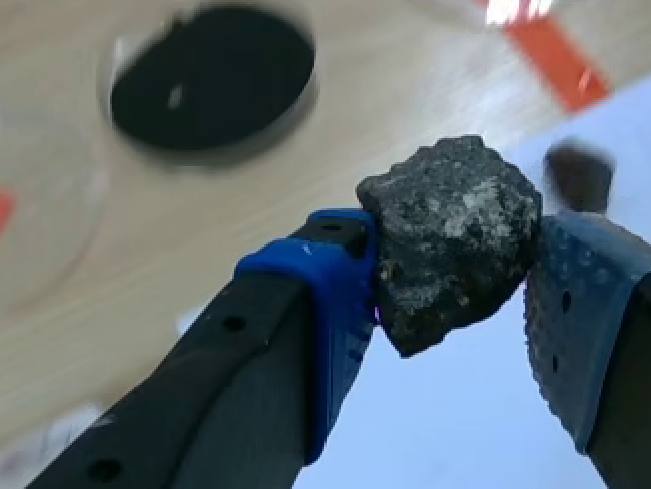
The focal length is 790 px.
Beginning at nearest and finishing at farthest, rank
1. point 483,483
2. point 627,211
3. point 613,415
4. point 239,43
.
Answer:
point 613,415 < point 483,483 < point 627,211 < point 239,43

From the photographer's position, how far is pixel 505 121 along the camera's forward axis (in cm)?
29.8

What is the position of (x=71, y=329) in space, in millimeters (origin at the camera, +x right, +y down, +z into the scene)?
(-91, 31, 288)

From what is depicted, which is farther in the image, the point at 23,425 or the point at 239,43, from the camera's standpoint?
the point at 239,43

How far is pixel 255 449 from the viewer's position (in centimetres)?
10.0

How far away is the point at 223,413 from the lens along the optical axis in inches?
3.52

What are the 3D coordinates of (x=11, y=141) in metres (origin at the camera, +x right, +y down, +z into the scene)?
(-0.128, -0.042, 0.327)

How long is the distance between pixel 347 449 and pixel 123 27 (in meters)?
0.207

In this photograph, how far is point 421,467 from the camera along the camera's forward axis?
24.8 cm

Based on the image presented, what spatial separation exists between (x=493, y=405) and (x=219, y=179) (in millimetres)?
133

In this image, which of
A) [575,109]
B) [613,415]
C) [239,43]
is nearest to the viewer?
[613,415]

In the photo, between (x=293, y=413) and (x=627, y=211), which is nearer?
(x=293, y=413)

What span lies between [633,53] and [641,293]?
23.1cm

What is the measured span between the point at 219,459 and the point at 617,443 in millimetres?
60

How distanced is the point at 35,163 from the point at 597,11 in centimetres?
23.5

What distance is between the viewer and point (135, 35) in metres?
0.342

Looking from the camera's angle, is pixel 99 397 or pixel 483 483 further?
pixel 99 397

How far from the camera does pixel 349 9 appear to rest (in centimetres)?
33.2

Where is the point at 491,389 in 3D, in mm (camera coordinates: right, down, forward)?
(54, 47, 255)

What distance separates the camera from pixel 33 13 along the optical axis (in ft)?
1.171

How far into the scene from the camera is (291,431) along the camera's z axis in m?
0.116

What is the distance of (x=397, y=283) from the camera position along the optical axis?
0.449 ft

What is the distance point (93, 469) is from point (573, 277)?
0.075 metres
